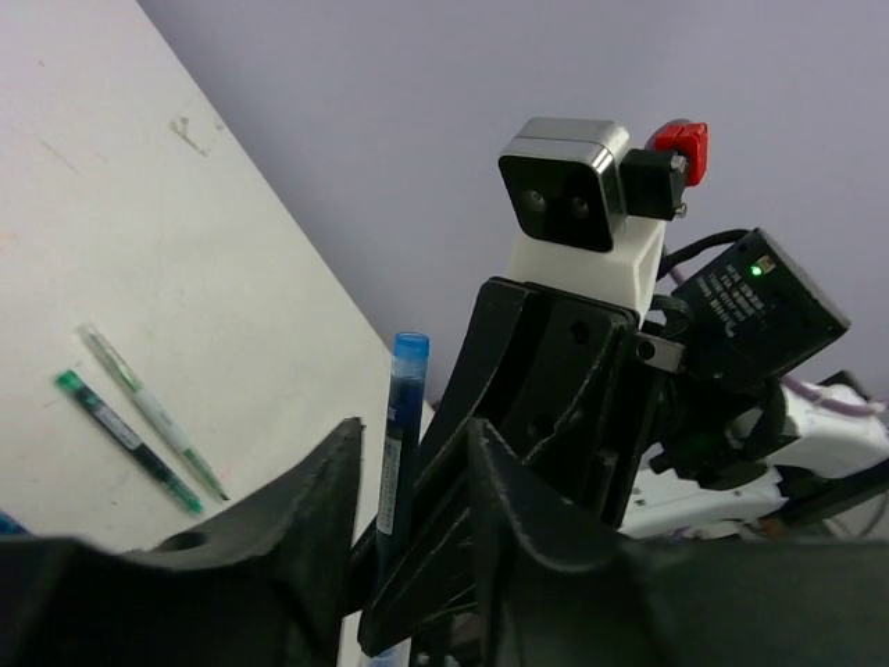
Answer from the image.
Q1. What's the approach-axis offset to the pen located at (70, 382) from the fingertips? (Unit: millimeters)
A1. Roughly 108 millimeters

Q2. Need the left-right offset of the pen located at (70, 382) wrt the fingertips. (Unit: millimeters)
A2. Left by 213 millimeters

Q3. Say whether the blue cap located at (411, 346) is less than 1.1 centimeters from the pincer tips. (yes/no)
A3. No

